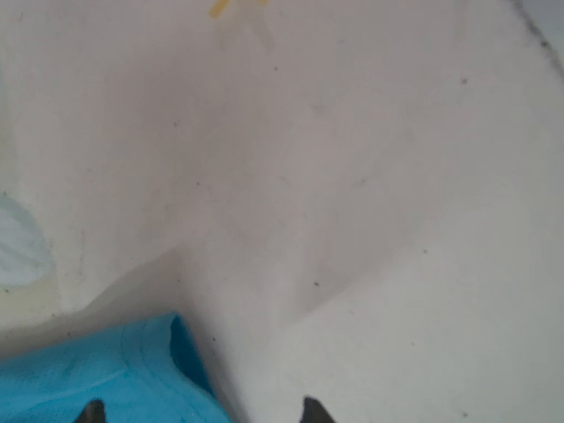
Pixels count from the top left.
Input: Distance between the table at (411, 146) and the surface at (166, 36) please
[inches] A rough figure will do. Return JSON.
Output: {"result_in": 3}
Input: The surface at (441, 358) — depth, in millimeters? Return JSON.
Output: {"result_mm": 127}
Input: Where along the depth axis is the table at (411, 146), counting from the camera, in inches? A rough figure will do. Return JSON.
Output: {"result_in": 4}
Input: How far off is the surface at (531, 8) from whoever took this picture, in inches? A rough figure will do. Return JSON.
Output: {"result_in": 4}
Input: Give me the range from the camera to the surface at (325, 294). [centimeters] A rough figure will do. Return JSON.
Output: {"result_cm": 12}
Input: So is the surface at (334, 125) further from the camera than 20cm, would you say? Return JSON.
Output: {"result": false}
